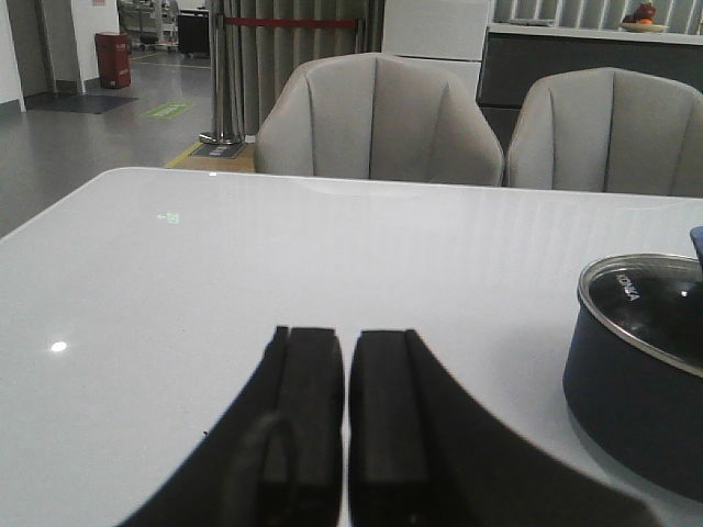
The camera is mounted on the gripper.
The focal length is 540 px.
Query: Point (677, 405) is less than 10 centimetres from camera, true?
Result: no
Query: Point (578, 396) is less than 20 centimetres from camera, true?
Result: no
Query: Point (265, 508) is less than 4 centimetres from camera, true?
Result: no
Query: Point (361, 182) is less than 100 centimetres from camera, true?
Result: yes
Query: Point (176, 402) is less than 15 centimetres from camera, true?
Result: no
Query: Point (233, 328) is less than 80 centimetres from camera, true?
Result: yes
